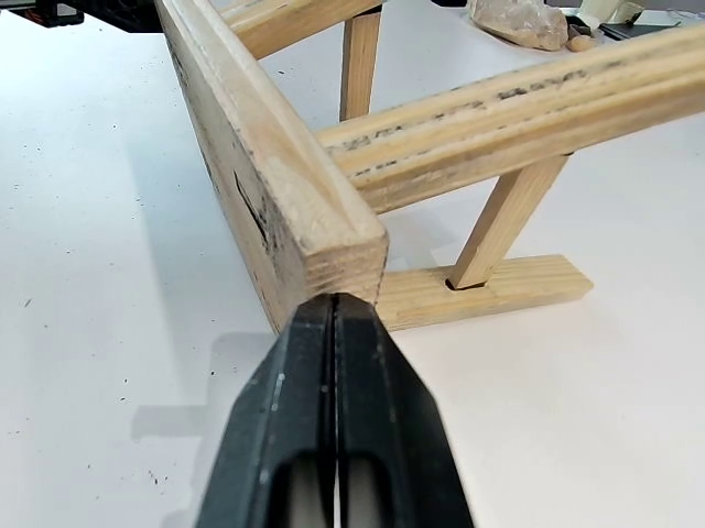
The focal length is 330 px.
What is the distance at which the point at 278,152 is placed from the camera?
0.10 metres

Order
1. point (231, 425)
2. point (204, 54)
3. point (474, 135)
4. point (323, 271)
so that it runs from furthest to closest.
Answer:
point (204, 54) → point (474, 135) → point (323, 271) → point (231, 425)

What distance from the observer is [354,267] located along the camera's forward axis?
0.304ft

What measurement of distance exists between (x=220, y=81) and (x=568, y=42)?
77.3 cm

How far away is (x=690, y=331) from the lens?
255mm

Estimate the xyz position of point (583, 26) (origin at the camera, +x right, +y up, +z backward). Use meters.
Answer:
(0.462, 0.494, -0.636)

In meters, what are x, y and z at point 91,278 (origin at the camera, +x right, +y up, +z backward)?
(-0.173, 0.003, -0.231)

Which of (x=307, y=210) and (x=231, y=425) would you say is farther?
(x=307, y=210)

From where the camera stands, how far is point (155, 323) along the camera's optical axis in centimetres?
21.6

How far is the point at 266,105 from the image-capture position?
118 mm

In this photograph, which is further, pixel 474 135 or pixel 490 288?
pixel 490 288

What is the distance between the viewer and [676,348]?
245 millimetres

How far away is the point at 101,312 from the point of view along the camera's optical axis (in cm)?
21.7

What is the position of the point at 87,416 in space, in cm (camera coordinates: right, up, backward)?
(-13.7, -7.2, -17.9)

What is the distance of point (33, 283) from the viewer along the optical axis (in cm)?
22.4

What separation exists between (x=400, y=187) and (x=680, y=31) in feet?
0.45

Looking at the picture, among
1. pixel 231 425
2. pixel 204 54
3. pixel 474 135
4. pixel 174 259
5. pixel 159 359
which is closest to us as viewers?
pixel 231 425

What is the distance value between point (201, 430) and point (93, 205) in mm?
213

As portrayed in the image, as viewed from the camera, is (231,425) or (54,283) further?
(54,283)

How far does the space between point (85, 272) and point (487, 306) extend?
0.28 m

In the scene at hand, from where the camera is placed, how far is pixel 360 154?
0.11m

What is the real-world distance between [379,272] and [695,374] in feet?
0.93

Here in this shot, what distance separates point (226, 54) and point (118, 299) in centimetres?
16.9
